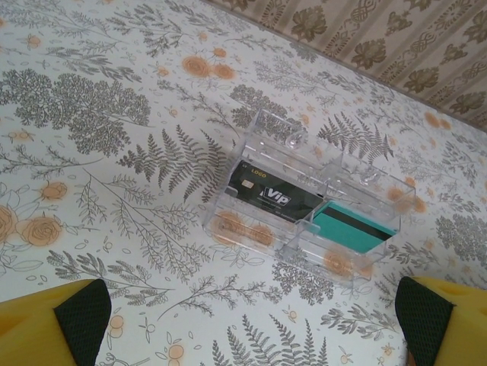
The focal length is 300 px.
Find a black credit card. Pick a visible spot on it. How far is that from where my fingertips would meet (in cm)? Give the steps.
Where the fingertips would meet: pixel (251, 292), depth: about 9.4 cm
Black credit card: pixel (276, 196), depth: about 30.9 cm
Ahead = object depth - fingertip depth = 30.9 - 9.4 = 21.5 cm
Right of the fingertips: about 3.0 cm
Down from the fingertips: about -2.1 cm
Straight-line distance = sqrt(ahead^2 + right^2 + down^2) = sqrt(21.5^2 + 3.0^2 + (-2.1)^2) = 21.8 cm
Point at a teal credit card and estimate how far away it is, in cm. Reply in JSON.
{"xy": [342, 225], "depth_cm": 32.3}
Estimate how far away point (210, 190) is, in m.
0.34
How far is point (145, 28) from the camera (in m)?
0.41
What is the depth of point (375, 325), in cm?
34.8
